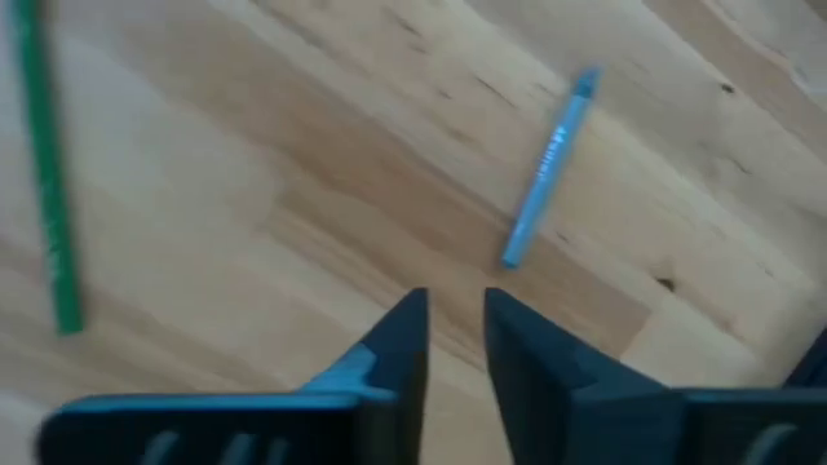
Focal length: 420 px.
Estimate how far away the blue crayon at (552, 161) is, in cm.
17.5
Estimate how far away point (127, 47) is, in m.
0.15
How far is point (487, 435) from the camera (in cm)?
19.3
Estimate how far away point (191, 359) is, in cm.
16.8
